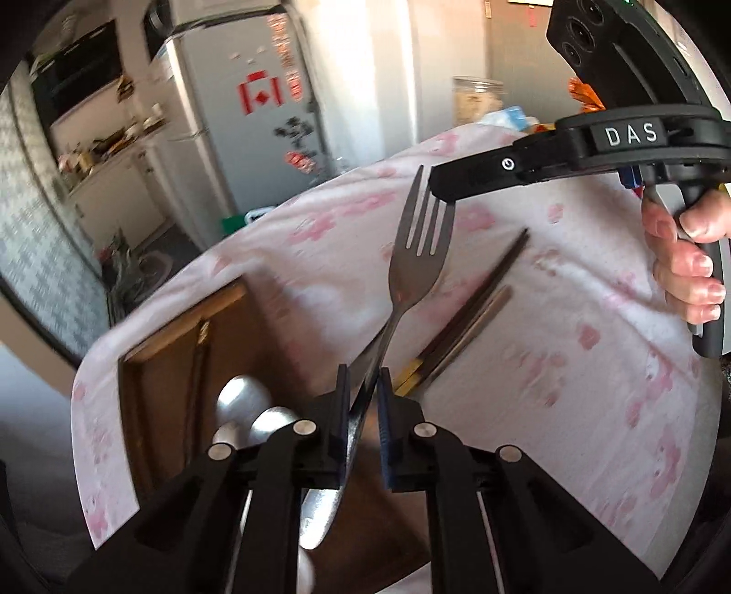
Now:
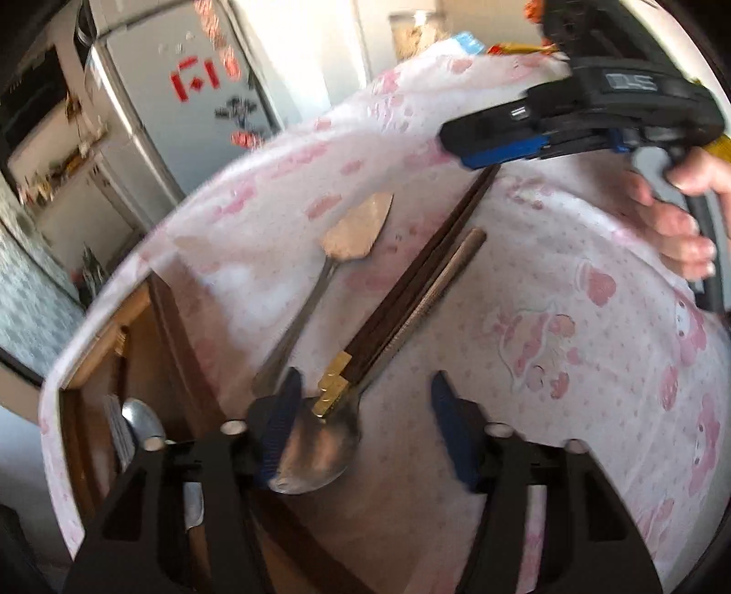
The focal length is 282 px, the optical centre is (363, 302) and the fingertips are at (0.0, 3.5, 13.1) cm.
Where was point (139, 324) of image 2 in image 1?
[222, 317]
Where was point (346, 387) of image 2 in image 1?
[413, 387]
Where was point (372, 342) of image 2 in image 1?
[429, 361]
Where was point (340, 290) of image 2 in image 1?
[410, 320]
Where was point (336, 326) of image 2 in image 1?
[407, 345]
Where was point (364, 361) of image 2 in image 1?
[426, 371]
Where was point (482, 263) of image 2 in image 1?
[508, 312]
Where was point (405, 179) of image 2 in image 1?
[458, 239]
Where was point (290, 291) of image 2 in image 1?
[370, 313]
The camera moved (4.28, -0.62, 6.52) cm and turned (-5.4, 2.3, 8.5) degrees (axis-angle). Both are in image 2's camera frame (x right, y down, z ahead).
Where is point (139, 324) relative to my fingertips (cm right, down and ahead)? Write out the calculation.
Match in image 1: (222, 317)
Lens distortion: too large to triangulate
Estimated depth ≈ 17.6 cm
Right of the camera ≈ -18.4 cm
Down from the camera ≈ 1.8 cm
Offset = (right, down, depth) − fingertips = (-18.4, 1.8, 17.6) − (0.0, 3.5, 13.1) = (-18.4, -1.7, 4.5) cm
Between the fingers? no
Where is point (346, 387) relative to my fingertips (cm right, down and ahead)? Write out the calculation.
Match in image 1: (413, 387)
Lens distortion: too large to triangulate
Estimated depth ≈ 12.7 cm
Right of the camera ≈ -0.8 cm
Down from the camera ≈ 4.0 cm
Offset = (right, down, depth) − fingertips = (-0.8, 4.0, 12.7) − (0.0, 3.5, 13.1) = (-0.8, 0.5, -0.4) cm
Between the fingers? yes
